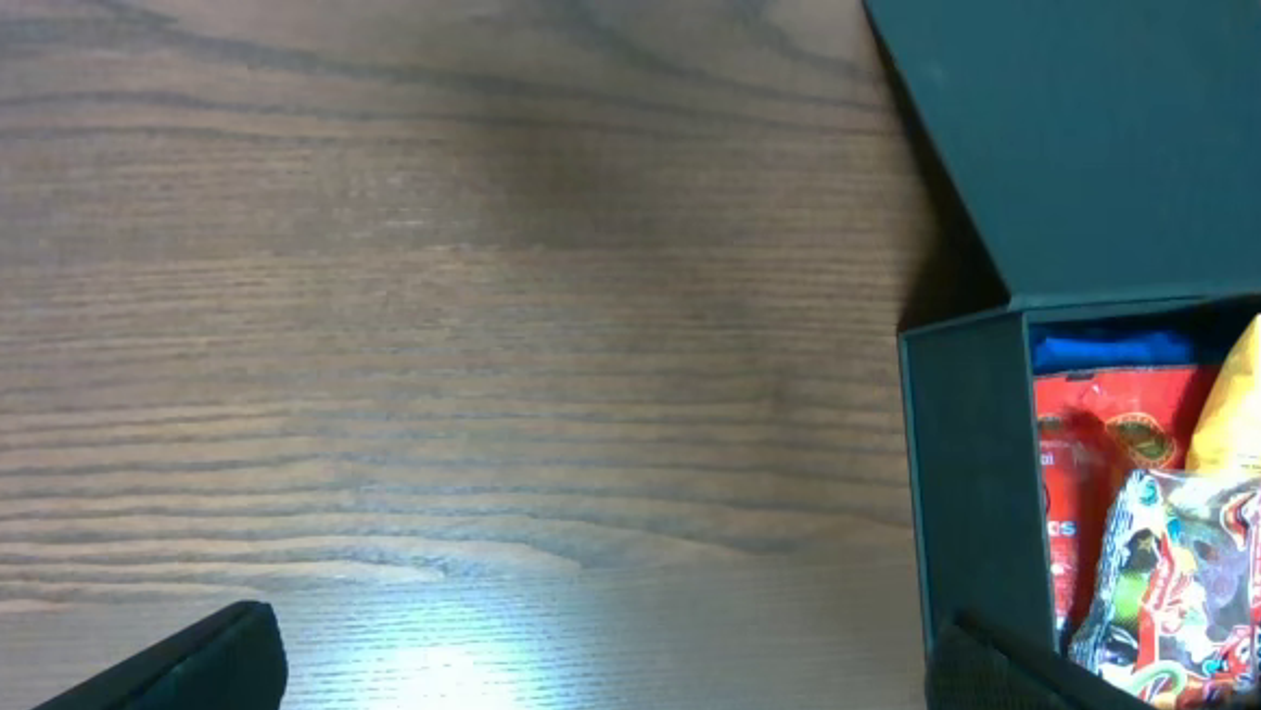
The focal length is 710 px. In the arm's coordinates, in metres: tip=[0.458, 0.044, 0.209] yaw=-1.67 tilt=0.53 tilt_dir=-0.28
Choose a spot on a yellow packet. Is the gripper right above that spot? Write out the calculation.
Yellow packet: at (1242, 424)
Spot straight below the gripper: (543, 499)
Gap right in the picture ≈ 0.271 m
Gap up in the picture ≈ 0.036 m
Picture right, in the arm's axes = (cos(yaw), sin(yaw)) = (cos(-1.67), sin(-1.67)) = (-0.099, -0.995)
Picture up, in the arm's axes = (-sin(yaw), cos(yaw)) = (0.995, -0.099)
Move = gap right * picture right + gap up * picture up = 0.271 * (-0.099, -0.995) + 0.036 * (0.995, -0.099) = (0.009, -0.273) m
Goal = tip + move = (0.458, 0.044) + (0.009, -0.273) = (0.467, -0.229) m
Length of the move = sqrt(0.009^2 + (-0.273)^2) = 0.273 m
Lined up (within 0.02 m)? 0.273 >= 0.02, so no
